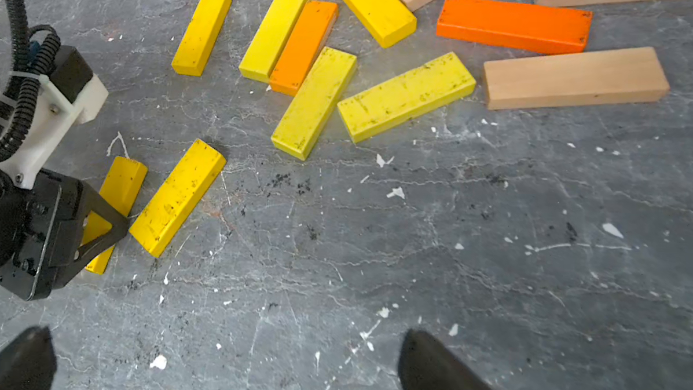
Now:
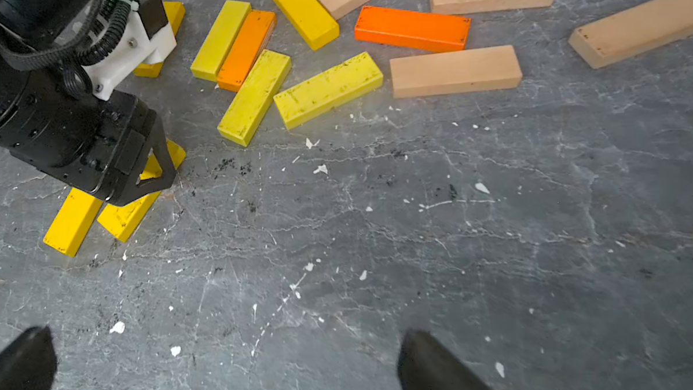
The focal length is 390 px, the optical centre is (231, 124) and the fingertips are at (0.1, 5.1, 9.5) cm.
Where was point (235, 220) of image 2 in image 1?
[292, 247]
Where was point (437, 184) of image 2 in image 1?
[550, 221]
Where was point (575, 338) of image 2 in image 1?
out of view
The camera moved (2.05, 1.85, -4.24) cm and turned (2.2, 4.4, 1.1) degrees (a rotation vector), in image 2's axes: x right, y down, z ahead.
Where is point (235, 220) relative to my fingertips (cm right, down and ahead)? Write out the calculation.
In image 1: (292, 247)
Lens distortion: small
Without the rotation = (292, 247) rotated by (-2.2, -4.4, -1.1) degrees = (265, 262)
Shift in y = 262 − 220 = 42 px
Pixels from centre = 262 − 124 = 138 px
Depth = (focal length × move down − pixels from centre × move ahead) ÷ shift = (390 × 1.85 − 138 × (-4.24)) ÷ 42 = (721.5 − (-585.12)) ÷ 42 = 1306.62 ÷ 42 = 31.1 cm
Right of the camera ≈ 0.3 cm
Down from the camera ≈ 7.1 cm
From the fingertips = (right, down, depth) − fingertips = (0.3, 7.1, 31.1) − (0.1, 5.1, 9.5) = (0.2, 2.0, 21.6) cm
Would the fingertips close on that exact spot? no
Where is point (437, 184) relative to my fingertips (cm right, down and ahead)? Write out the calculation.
In image 1: (550, 221)
Lens distortion: small
Without the rotation = (550, 221) rotated by (-2.2, -4.4, -1.1) degrees = (507, 225)
Shift in x = 507 − 437 = 70 px
Pixels from centre = 507 − 231 = 276 px
Depth = (focal length × move right − pixels from centre × move ahead) ÷ shift = (390 × 2.05 − 276 × (-4.24)) ÷ 70 = (799.5 − (-1170.24)) ÷ 70 = 1969.74 ÷ 70 = 28.1 cm
Right of the camera ≈ 15.0 cm
Down from the camera ≈ 4.0 cm
From the fingertips = (right, down, depth) − fingertips = (15.0, 4.0, 28.1) − (0.1, 5.1, 9.5) = (14.9, -1.1, 18.6) cm
Would the fingertips close on that exact spot? no
